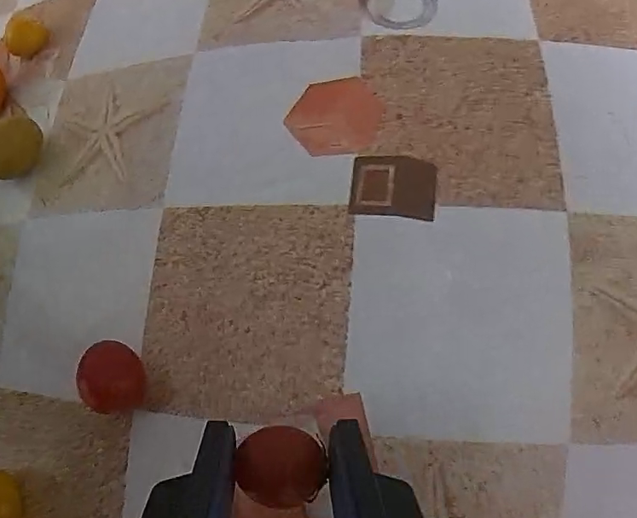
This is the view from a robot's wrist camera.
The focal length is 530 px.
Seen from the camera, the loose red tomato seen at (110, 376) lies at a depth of 13.6 cm.
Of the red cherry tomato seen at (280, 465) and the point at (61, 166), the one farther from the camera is the point at (61, 166).
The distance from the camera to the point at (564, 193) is 14.4 cm.
